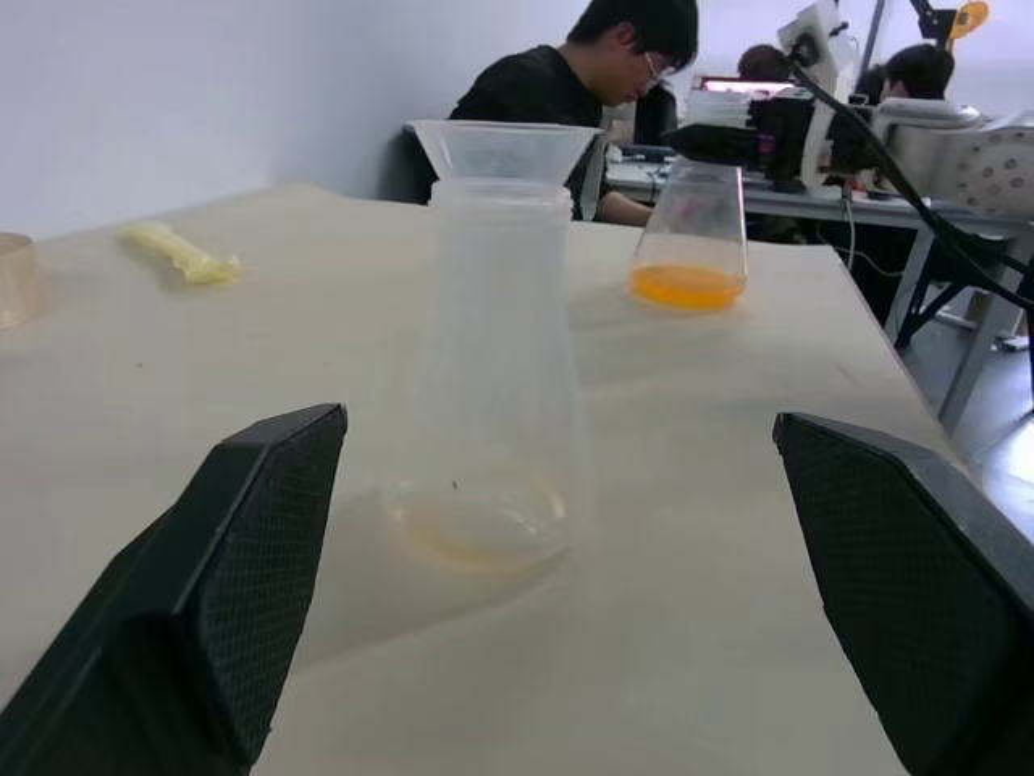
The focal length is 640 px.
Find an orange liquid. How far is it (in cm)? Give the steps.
Position in the image: (672, 286)
Endpoints: (633, 283), (741, 293)
Apparent size = √((741 - 633)² + (293 - 283)²) = 108 px
Physical size ≈ 8.4 cm
Distance = focal length × physical size / apparent size = 640 × 8.4 / 108 = 49.8 cm
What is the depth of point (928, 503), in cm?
6.7
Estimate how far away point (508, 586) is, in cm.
21.4
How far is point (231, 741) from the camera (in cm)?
6.3
